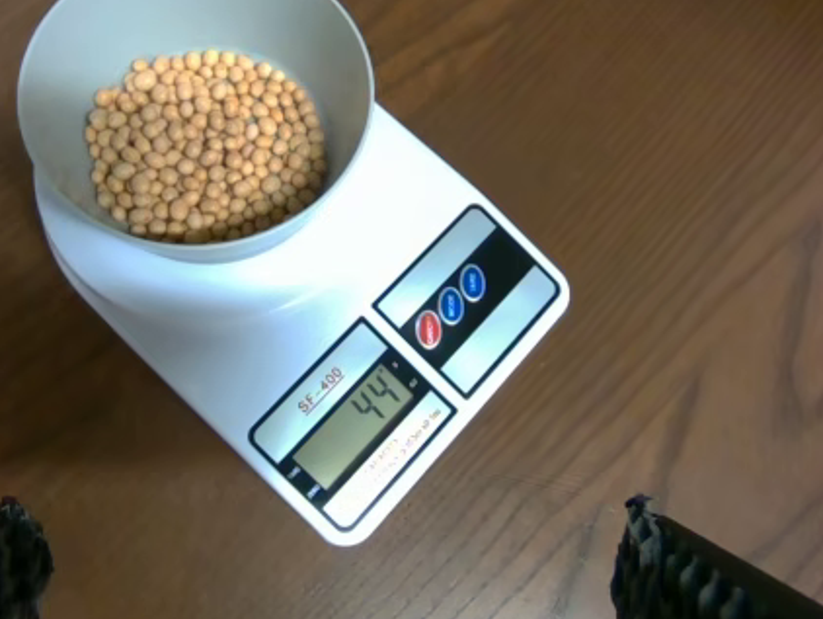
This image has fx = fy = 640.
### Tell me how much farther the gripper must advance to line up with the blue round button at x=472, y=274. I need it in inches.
7.3

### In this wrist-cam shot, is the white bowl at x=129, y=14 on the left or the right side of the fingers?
left

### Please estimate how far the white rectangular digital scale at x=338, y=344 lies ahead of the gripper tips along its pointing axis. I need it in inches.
6.2

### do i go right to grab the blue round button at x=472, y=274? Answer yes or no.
Yes.

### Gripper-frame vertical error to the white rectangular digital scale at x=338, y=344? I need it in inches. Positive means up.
-1.9

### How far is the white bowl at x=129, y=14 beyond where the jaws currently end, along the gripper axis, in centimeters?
19.4

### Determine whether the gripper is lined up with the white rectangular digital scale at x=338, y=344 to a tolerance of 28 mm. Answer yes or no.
No.

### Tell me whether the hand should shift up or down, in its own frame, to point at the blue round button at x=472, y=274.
down

